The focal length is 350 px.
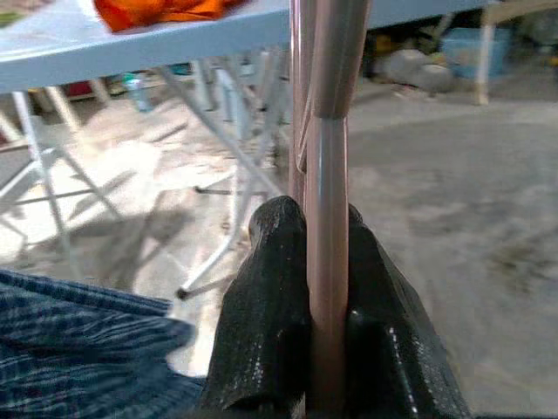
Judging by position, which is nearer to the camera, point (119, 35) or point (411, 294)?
point (411, 294)

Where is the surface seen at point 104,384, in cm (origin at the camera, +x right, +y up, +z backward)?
(-13.7, -13.9, -27.6)

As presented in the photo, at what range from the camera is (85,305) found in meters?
0.291

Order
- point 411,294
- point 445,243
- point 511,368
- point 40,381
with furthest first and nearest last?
1. point 445,243
2. point 511,368
3. point 40,381
4. point 411,294

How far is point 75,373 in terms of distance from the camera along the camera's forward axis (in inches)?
10.56

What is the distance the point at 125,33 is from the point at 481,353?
92.2cm

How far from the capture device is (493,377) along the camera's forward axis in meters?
0.765

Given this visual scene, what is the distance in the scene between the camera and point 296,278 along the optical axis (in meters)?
0.061

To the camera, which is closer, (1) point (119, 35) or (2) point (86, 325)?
(2) point (86, 325)

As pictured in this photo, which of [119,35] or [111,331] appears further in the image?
[119,35]

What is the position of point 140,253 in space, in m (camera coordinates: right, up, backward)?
(-0.460, -0.156, -1.173)

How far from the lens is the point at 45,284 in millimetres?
268

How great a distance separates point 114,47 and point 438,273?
888mm

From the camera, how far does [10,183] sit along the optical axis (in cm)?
85.6

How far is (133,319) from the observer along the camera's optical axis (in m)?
0.321

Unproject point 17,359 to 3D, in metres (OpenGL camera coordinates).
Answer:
(-0.186, -0.108, -0.252)

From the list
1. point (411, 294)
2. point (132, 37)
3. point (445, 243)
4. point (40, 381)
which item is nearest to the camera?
point (411, 294)

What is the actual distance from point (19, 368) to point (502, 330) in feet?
3.021

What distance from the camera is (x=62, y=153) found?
1038 mm

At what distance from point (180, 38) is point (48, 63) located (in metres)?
0.176

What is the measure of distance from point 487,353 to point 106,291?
0.825 metres

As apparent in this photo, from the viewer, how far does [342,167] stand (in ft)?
0.194

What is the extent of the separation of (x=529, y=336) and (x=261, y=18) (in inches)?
34.45
